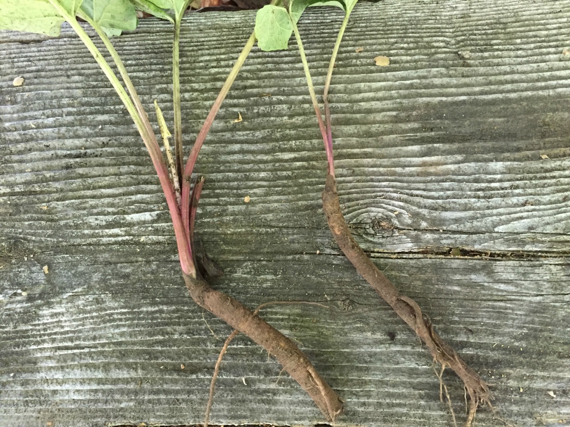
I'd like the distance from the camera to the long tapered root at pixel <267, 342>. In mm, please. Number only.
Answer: 200
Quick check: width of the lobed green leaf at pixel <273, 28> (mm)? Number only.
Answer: 20
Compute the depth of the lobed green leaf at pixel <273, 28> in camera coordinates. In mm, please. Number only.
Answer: 201
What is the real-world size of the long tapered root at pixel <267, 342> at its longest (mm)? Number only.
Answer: 90
